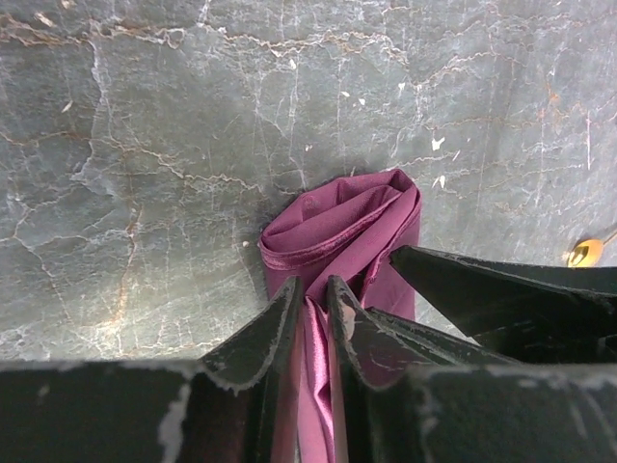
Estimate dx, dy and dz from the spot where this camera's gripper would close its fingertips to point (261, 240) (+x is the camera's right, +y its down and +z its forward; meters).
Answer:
(-0.020, -0.015, 0.014)

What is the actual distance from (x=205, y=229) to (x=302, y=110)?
6.0 cm

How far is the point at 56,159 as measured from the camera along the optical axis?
4.75 inches

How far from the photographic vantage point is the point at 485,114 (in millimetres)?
248

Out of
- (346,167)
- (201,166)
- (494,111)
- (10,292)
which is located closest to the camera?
(10,292)

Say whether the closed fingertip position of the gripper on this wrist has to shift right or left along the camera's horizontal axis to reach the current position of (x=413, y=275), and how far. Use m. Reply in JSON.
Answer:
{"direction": "right", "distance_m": 0.046}

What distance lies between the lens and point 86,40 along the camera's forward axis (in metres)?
0.116

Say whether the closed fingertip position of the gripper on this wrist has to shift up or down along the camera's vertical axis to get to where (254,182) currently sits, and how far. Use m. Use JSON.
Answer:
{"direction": "up", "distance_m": 0.038}

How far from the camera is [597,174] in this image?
0.408 metres

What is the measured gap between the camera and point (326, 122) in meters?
0.176

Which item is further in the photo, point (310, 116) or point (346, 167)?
point (346, 167)

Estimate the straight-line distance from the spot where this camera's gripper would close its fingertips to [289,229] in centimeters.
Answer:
3.0

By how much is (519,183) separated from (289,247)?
22.2 centimetres

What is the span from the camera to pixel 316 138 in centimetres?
17.6

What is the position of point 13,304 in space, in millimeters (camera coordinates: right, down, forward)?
(-89, 22, 126)

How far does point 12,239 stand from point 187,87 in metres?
0.069

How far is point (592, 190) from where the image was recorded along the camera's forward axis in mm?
415

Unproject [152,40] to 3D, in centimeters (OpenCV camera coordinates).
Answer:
(-4.7, -5.8, 12.6)

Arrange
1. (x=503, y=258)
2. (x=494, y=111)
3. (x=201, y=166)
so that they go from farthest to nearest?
1. (x=503, y=258)
2. (x=494, y=111)
3. (x=201, y=166)

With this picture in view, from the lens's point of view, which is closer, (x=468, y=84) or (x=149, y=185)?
(x=149, y=185)

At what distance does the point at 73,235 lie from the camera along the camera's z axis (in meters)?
0.130

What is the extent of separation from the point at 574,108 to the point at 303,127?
271 mm

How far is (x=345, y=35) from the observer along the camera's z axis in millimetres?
168

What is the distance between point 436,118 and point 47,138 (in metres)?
0.178

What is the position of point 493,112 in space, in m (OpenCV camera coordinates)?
(0.114, -0.074, 0.254)

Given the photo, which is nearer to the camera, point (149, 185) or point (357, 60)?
point (149, 185)

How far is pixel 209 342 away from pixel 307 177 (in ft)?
0.267
